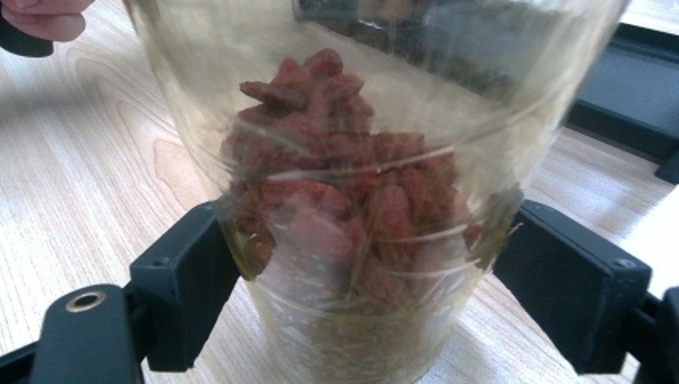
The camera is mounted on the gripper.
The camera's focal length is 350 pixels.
the surface at (31, 180) depth estimate - 19.5 cm
proximity winner the surface at (647, 199) vs the surface at (577, 120) - the surface at (647, 199)
the surface at (117, 130) range from camera - 22.8 cm
farther from camera (the surface at (148, 66) vs the surface at (601, 173)) - the surface at (148, 66)
lens-to-surface at (630, 146) distance - 20.0 cm
the surface at (647, 199) to the surface at (577, 120) straight line - 6.4 cm
